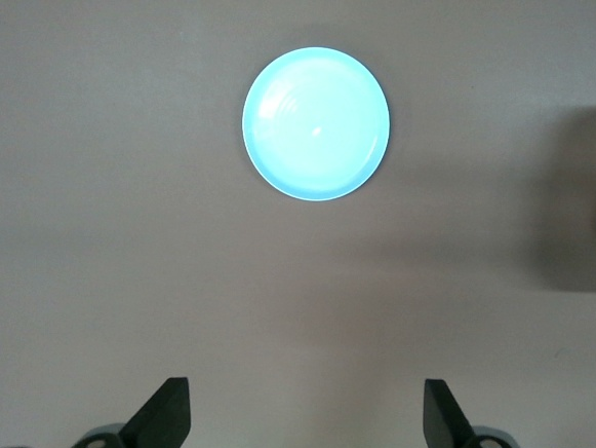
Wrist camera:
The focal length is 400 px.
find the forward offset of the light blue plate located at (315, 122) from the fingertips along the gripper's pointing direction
Roughly 364 millimetres ahead of the tips.
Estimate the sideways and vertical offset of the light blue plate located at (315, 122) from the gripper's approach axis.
It's 11 millimetres to the left and 195 millimetres up.
